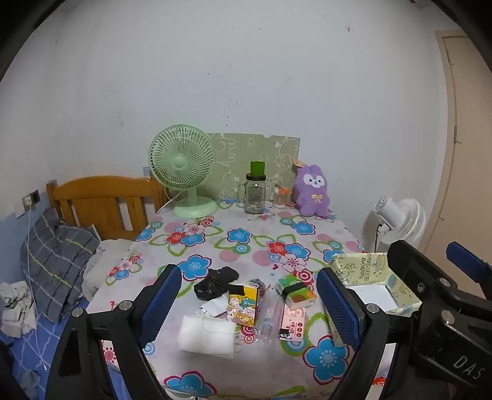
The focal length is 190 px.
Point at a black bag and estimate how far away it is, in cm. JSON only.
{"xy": [215, 283], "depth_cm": 34.5}
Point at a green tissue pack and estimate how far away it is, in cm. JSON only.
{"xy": [297, 291], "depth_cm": 33.2}
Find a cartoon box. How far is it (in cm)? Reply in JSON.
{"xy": [243, 308], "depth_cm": 28.3}
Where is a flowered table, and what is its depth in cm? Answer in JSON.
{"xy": [277, 246], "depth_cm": 51.5}
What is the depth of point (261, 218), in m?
0.66
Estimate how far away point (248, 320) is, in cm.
28.0
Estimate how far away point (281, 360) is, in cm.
22.9
